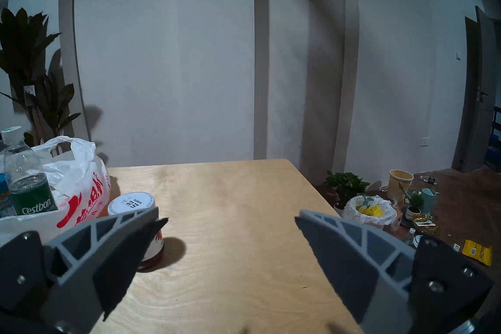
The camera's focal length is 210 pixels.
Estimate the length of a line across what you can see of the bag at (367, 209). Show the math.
Physical span: about 29.3 cm
Endpoints: (346, 204), (396, 216)
Span in the image = sqrt((396 - 346)^2 + (216 - 204)^2) = 51 px
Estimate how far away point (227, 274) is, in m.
0.257
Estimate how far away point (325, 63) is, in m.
1.631
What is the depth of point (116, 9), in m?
1.347
